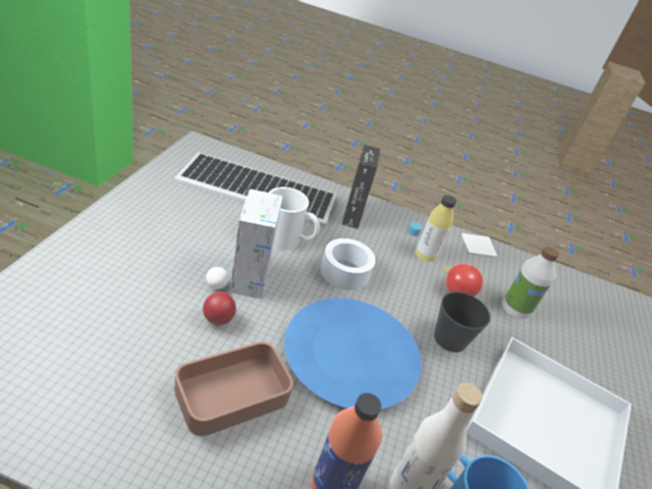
Input: what depth is the bottle at <436, 229> at
Output: I'd say 111.8 cm.
Input: Check whether the distance from the camera to the spot at pixel <302, 217> exceeds 200 cm. Answer yes or no.
Output: No
Input: depth of the cup at <464, 315>
Output: The depth is 100.3 cm.
Input: Work out how far the plate at <352, 351> is from the bottle at <436, 229>.
Output: It comes to 34.7 cm.
